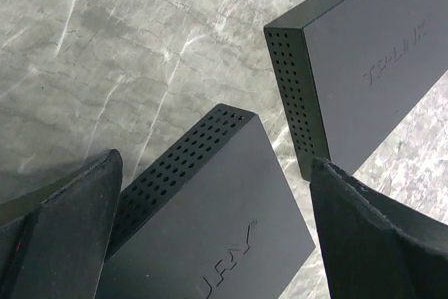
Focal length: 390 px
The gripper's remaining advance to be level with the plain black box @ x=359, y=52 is 7.8 cm.
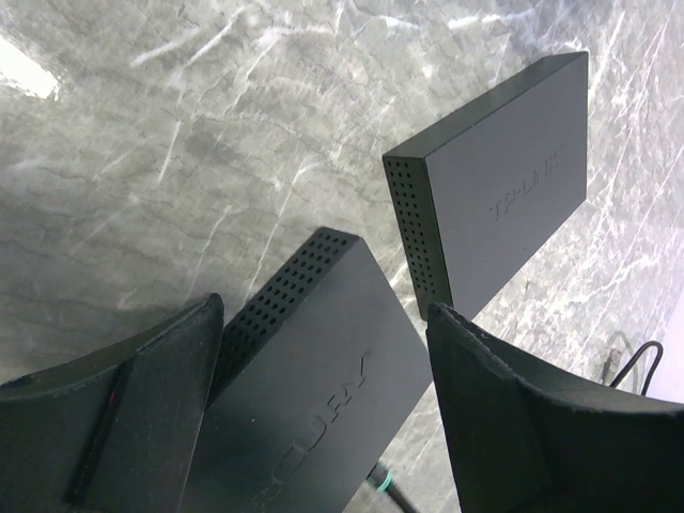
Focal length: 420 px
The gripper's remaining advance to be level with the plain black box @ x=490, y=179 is 8.2 cm.
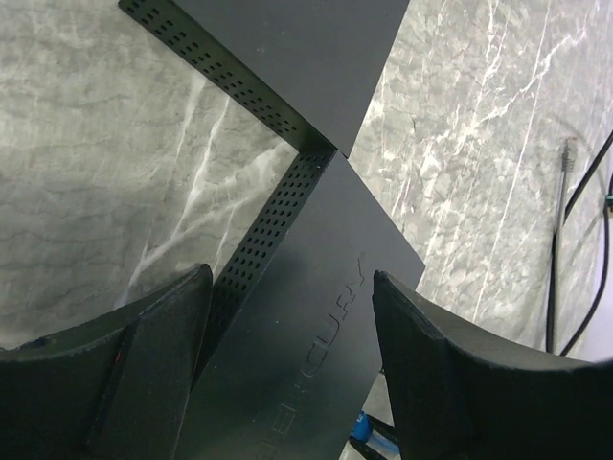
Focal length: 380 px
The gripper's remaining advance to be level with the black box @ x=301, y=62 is 5.9 cm.
